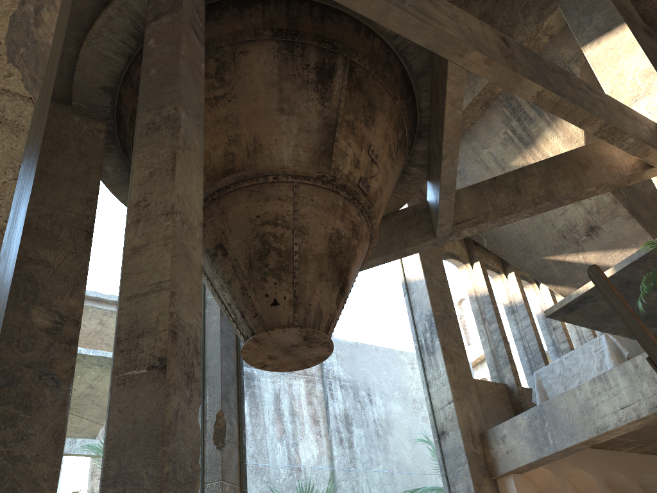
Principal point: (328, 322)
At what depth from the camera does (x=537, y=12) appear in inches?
348

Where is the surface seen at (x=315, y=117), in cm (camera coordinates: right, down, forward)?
(-12, -181, 496)

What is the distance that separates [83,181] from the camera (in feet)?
17.8

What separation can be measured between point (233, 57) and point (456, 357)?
6.20 metres

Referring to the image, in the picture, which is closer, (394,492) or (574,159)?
(574,159)

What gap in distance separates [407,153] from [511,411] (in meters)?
5.35

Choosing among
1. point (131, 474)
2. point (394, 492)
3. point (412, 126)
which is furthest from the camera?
point (394, 492)

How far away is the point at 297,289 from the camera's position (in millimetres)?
4782

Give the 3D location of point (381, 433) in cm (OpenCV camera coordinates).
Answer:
(495, 1036, 5273)

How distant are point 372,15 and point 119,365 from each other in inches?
140

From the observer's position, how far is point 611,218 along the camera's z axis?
372 inches

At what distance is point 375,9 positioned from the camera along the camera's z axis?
4.51 meters

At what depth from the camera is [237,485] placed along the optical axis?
694cm

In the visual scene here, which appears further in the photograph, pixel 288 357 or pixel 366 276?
pixel 366 276

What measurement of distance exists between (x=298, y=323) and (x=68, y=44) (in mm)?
3429

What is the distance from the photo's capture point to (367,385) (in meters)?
53.4

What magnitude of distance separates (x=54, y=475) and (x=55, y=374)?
777 millimetres

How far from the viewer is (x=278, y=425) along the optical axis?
158ft

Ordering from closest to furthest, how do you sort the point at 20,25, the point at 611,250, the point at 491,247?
the point at 20,25 → the point at 611,250 → the point at 491,247

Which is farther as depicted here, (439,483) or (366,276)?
(439,483)

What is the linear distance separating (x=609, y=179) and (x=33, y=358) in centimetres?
631

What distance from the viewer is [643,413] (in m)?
6.68

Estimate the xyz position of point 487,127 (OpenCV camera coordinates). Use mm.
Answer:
(2880, -3527, 10184)
